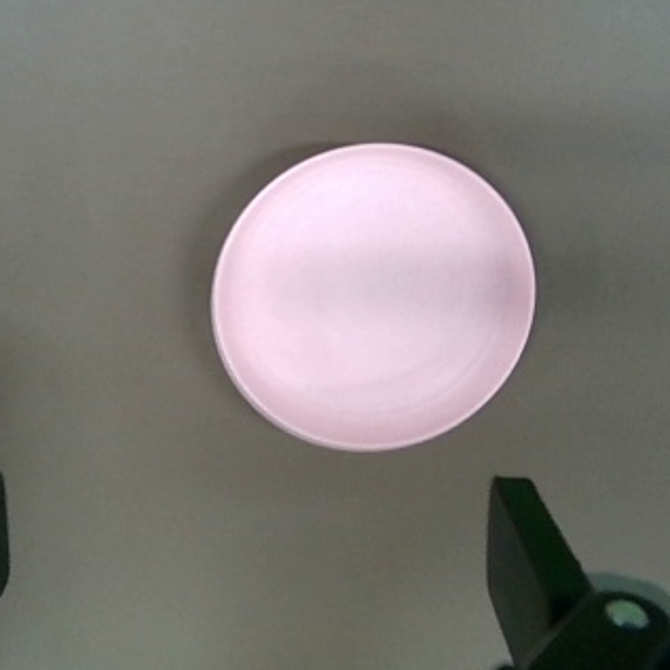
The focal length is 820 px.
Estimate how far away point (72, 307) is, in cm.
52.0
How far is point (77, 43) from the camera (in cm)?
48.4
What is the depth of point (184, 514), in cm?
55.4
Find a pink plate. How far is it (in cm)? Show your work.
Position in the image: (373, 290)
Endpoints: (212, 296), (533, 296)
Size in pixels = 533 - 212 = 321 px
True size: about 20.0 cm
Distance = focal length * true size / size in pixels = 820 * 20.0 / 321 = 51.1 cm
